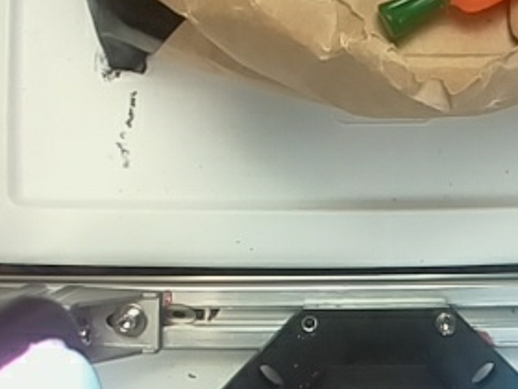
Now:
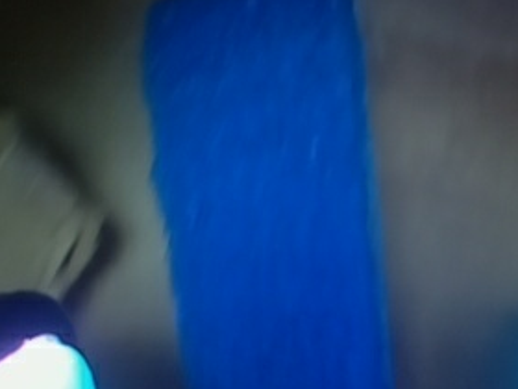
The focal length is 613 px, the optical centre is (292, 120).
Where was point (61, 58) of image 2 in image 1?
out of view
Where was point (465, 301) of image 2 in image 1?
out of view
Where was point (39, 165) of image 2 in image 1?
out of view
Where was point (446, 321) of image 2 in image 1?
out of view
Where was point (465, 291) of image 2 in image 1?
out of view
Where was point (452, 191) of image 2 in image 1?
out of view
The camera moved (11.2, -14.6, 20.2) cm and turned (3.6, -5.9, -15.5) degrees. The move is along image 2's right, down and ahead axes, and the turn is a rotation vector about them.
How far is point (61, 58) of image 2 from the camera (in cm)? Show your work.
Match in image 1: out of view, so can't triangulate
Depth by eye ≈ 9.8 cm
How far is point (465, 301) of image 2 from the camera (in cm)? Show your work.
Match in image 1: out of view, so can't triangulate
Depth by eye ≈ 9.0 cm
